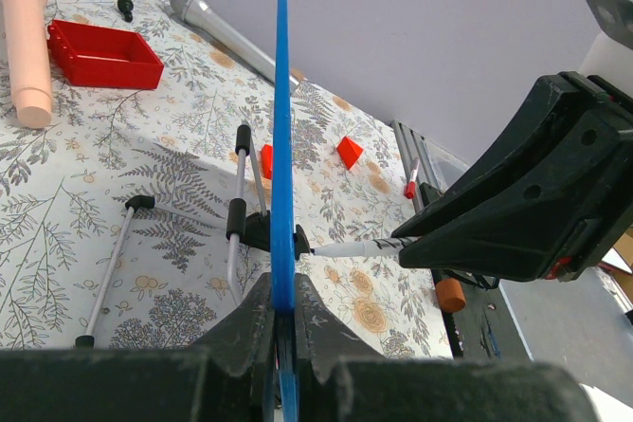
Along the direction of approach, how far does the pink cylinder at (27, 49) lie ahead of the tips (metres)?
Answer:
Around 0.274 metres forward.
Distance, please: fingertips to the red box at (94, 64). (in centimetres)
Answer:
Around 37.2 centimetres to the red box at (94, 64).
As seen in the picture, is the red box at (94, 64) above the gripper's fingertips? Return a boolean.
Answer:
True.
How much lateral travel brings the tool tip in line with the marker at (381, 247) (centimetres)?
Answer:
Looks like 5.5 centimetres right.
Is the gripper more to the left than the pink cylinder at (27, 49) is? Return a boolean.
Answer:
False
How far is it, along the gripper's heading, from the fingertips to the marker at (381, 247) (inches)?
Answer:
About 2.5 inches, forward only.
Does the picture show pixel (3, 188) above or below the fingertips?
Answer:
Pixel (3, 188) appears above the fingertips in the picture.
